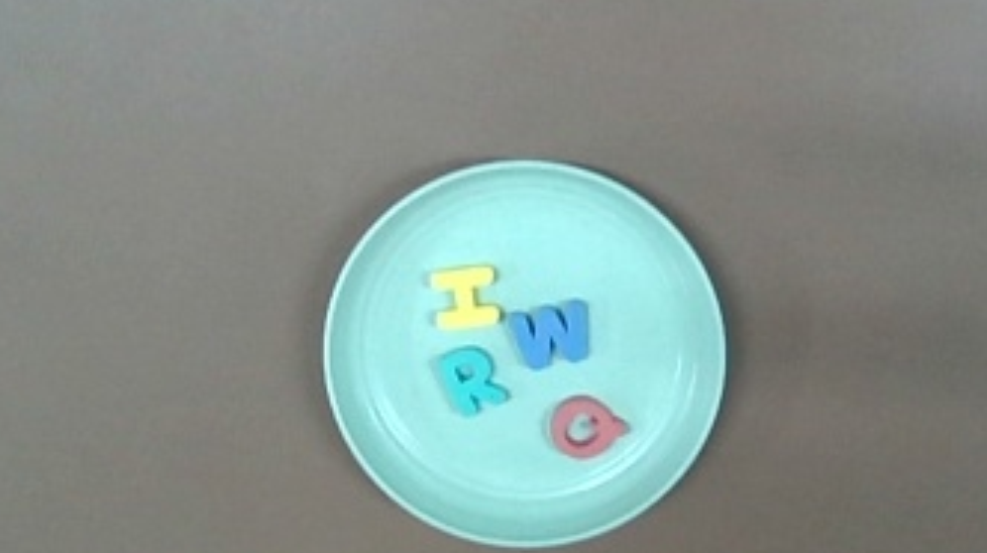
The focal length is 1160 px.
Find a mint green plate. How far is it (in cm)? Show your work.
Location: (474, 423)
Edge pixels: (325, 353), (723, 353)
Apparent span = 723 - 325 = 398 px
True span: about 19.7 cm
Depth = focal length * true span / apparent span = 1160 * 19.7 / 398 = 57.4 cm
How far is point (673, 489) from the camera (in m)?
0.61
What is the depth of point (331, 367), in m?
0.57
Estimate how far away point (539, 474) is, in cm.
60.0
